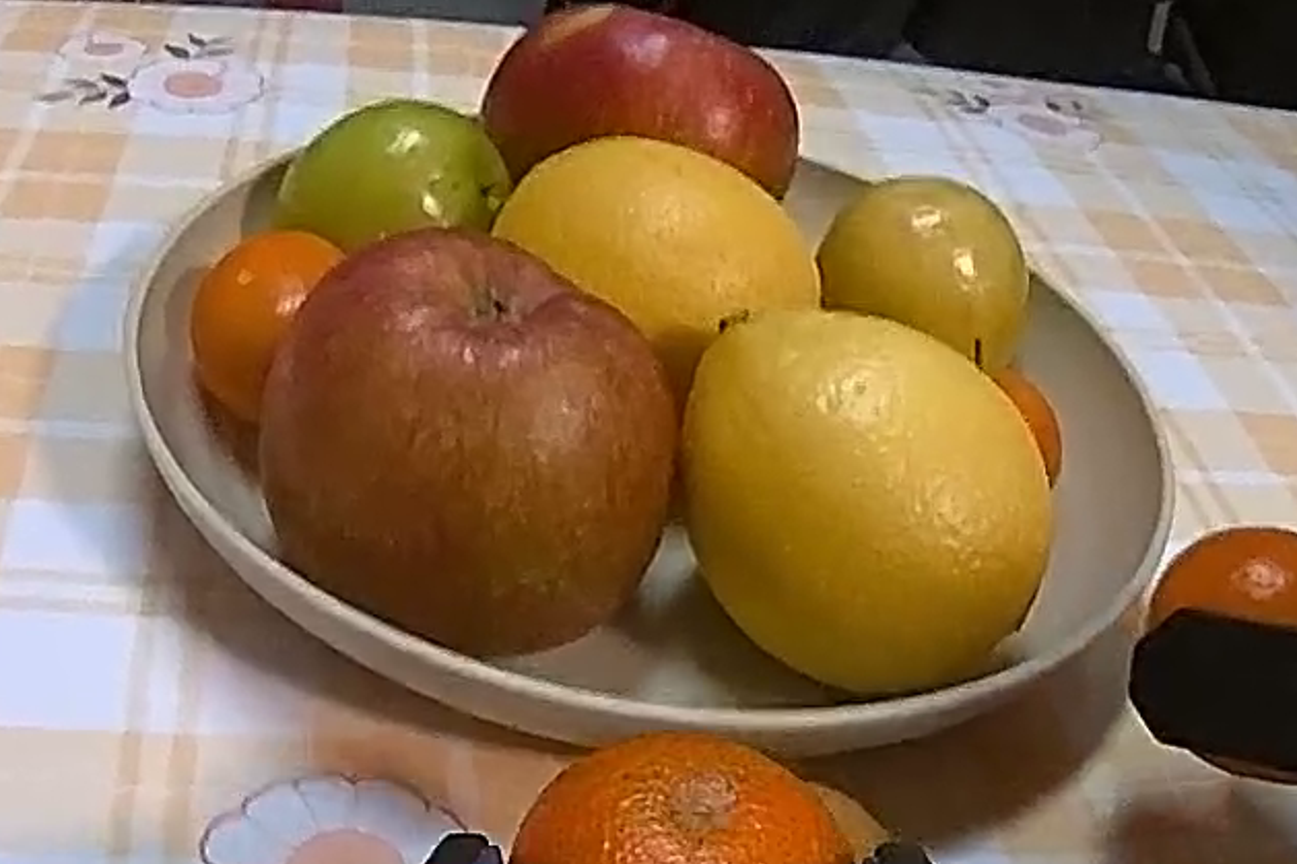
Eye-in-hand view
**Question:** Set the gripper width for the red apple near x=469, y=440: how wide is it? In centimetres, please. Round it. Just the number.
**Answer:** 6

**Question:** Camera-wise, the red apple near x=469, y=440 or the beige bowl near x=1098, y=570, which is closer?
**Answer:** red apple

